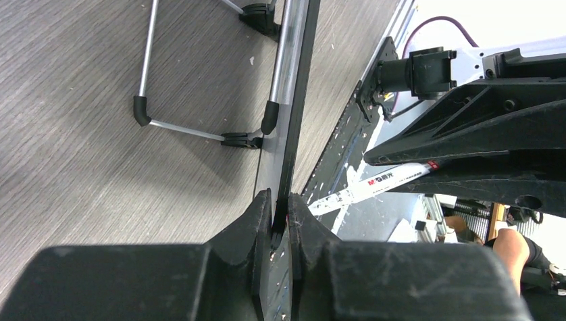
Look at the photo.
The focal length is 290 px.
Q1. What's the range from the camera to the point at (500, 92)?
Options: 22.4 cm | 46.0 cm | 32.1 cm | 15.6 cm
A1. 15.6 cm

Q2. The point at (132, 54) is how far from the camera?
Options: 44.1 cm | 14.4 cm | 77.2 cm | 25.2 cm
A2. 25.2 cm

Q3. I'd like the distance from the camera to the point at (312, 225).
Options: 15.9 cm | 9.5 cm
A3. 9.5 cm

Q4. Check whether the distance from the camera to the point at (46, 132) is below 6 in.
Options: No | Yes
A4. No

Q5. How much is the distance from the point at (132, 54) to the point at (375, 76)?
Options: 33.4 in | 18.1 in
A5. 18.1 in

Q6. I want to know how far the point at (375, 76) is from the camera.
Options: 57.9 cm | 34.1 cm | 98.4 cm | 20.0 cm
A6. 57.9 cm

